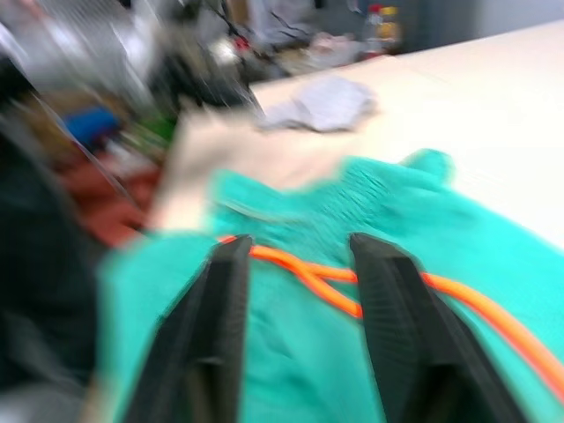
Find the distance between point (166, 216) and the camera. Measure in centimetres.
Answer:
31.0 centimetres
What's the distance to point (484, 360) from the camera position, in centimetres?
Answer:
6.1 centimetres
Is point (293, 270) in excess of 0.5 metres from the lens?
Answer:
nope
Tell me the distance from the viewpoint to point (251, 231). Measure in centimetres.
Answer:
25.5 centimetres
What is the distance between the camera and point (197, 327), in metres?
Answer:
0.063 metres
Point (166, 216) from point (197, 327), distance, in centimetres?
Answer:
26.3 centimetres
